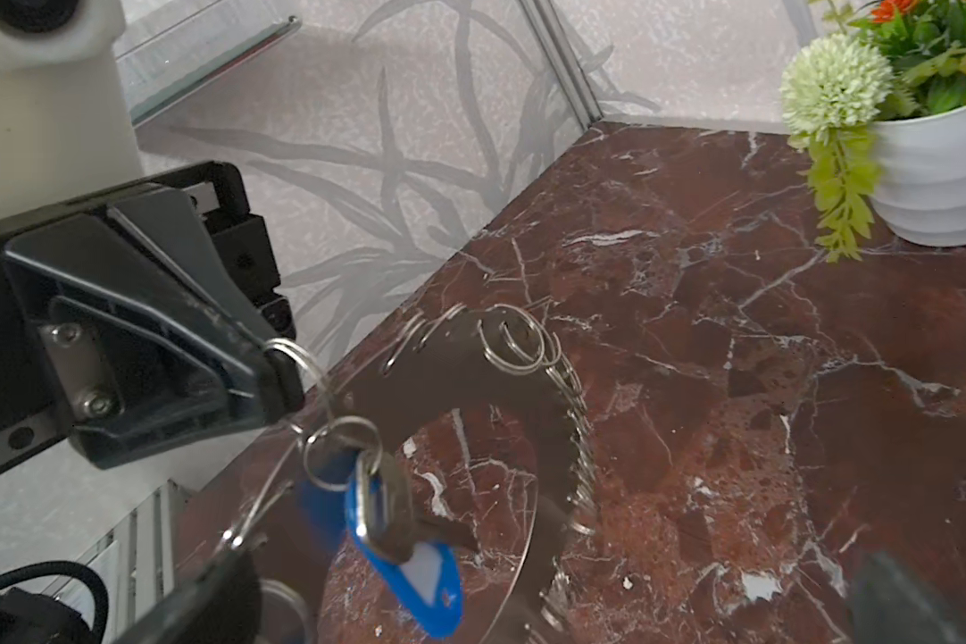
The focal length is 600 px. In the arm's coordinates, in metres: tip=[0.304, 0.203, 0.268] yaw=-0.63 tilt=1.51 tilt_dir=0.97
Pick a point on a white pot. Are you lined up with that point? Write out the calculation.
White pot: pixel (953, 168)
Spot straight below the gripper: below the image
Error right in the image: about 0.201 m
Error up in the image: about 0.281 m
Image right, in the arm's axes = (cos(yaw), sin(yaw)) = (cos(-0.63), sin(-0.63)) = (0.808, -0.589)
Image up, in the arm's axes = (-sin(yaw), cos(yaw)) = (0.589, 0.808)
Move = error right * image right + error up * image up = 0.201 * (0.808, -0.589) + 0.281 * (0.589, 0.808) = (0.328, 0.109) m
Goal = tip + move = (0.304, 0.203) + (0.328, 0.109) = (0.632, 0.312) m
Distance to move = sqrt(0.328^2 + 0.109^2) = 0.346 m
Lined up (within 0.02 m)? 0.346 >= 0.02, so no
